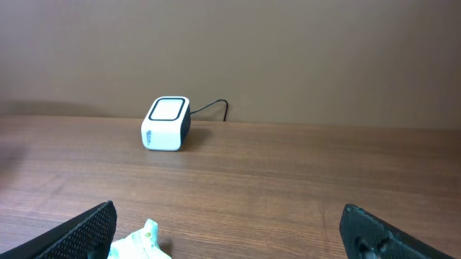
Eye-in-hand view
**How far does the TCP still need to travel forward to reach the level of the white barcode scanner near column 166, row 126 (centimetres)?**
approximately 37.7 centimetres

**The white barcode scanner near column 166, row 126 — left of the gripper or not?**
yep

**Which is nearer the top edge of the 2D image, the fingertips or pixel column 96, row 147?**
pixel column 96, row 147

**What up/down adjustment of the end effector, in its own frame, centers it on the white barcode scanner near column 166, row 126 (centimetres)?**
down 12.8 centimetres

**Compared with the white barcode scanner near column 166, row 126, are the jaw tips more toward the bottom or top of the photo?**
bottom

